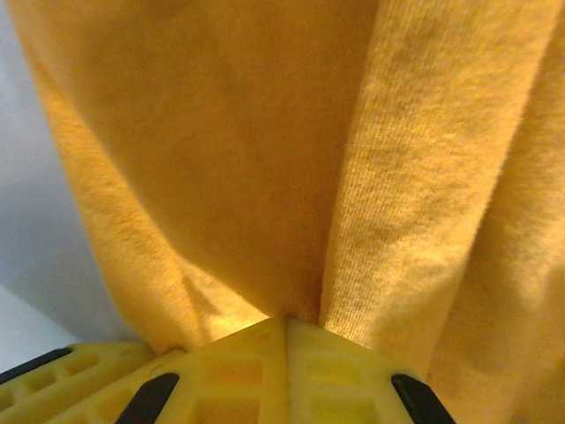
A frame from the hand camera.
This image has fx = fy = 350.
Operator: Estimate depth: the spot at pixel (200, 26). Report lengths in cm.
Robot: about 7.2 centimetres
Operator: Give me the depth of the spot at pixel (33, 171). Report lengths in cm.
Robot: about 10.3 centimetres
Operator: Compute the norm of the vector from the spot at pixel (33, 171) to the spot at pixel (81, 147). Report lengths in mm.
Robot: about 24 millimetres
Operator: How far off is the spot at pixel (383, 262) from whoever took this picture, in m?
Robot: about 0.080 metres
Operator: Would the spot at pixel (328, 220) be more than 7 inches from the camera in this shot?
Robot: no
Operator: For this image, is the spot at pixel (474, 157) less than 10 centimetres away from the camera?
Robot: yes
